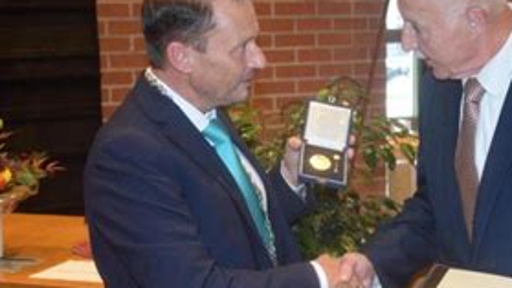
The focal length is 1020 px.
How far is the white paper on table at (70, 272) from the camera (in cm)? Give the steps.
Edge pixels: (30, 275), (101, 280)
Physical span ≈ 19.6 cm
Span in the image = √((101 - 30)² + (280 - 275)²) = 71 px
Distance = focal length × physical span / span in the image = 1020 × 19.6 / 71 = 281.6 cm
